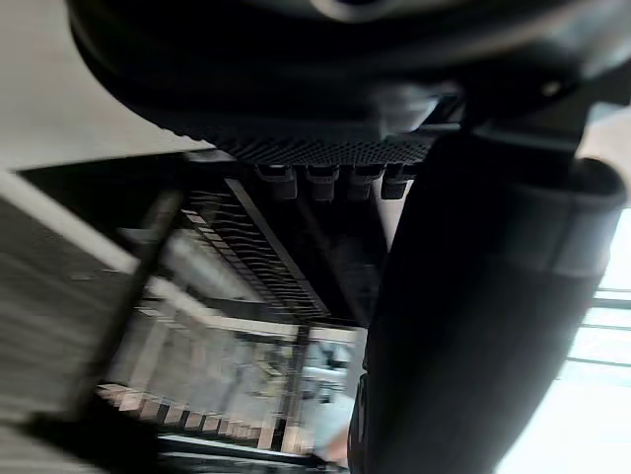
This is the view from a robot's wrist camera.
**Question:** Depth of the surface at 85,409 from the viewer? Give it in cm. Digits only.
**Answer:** 29.6

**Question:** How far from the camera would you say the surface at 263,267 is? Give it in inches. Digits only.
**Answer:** 23.2

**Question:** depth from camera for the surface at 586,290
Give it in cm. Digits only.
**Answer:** 4.8

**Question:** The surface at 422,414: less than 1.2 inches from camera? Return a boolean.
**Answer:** false

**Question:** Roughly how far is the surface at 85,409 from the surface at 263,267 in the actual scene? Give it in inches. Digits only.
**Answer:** 13.4

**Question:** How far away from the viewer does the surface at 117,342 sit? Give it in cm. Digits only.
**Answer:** 33.5

